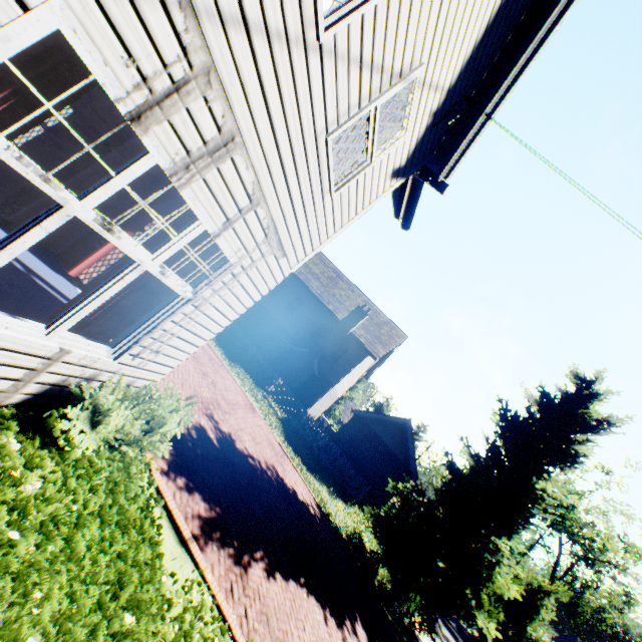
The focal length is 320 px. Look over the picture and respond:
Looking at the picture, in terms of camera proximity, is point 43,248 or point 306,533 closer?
point 43,248

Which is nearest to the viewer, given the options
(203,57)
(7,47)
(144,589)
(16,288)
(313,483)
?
(7,47)

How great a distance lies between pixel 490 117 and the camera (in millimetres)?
5141

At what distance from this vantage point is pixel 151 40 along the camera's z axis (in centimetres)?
201

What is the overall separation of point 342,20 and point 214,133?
57.6 inches

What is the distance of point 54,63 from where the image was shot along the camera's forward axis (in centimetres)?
201

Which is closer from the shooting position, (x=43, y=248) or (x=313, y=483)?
(x=43, y=248)

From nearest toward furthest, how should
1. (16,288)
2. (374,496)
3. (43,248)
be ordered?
(16,288) < (43,248) < (374,496)

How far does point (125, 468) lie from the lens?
4.14 metres

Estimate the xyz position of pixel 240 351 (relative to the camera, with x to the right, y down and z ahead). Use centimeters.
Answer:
(-519, 197, 2062)

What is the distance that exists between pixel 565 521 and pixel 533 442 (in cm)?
3336

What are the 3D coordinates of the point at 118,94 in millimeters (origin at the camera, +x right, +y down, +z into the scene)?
(-1311, -1467, 2082)

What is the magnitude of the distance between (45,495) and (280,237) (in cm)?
378

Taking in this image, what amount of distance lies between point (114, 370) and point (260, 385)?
16554 mm

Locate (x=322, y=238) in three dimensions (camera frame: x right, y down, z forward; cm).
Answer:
(3, -140, 543)

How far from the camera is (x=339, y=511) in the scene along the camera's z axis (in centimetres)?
1616

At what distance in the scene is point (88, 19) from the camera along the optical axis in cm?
176

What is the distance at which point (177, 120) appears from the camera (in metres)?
2.46

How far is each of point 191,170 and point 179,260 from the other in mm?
1470

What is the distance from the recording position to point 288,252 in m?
5.00

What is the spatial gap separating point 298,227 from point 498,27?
3.90 metres

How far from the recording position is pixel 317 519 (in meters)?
12.4
